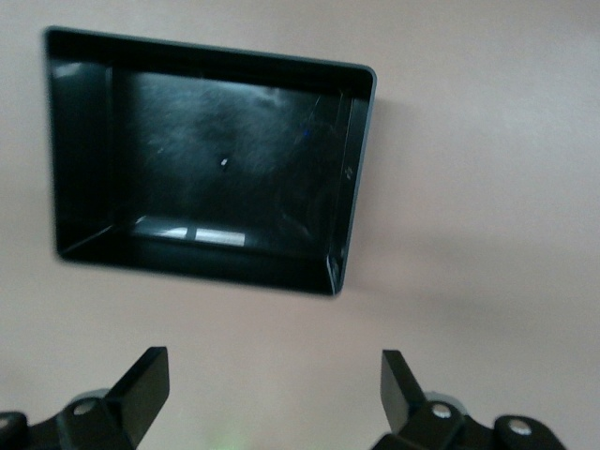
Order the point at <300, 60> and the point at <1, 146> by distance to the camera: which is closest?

The nearer one is the point at <300, 60>.

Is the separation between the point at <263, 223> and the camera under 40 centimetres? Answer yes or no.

No.

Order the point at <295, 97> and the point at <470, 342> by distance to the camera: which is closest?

That's the point at <295, 97>.

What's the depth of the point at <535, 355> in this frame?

52.7 centimetres from the camera.

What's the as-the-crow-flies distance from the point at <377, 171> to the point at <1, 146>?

Around 48.9 centimetres, point to point.

